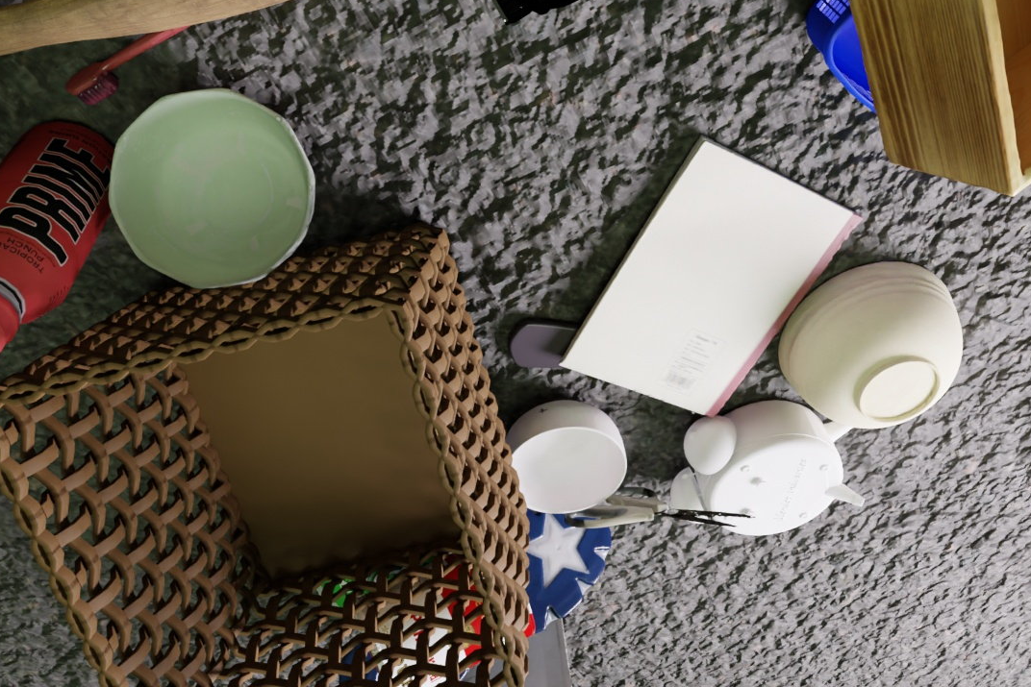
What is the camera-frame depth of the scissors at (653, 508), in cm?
74.8
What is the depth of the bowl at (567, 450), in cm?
74.5
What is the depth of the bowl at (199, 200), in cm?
54.2
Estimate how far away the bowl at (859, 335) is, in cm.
71.7
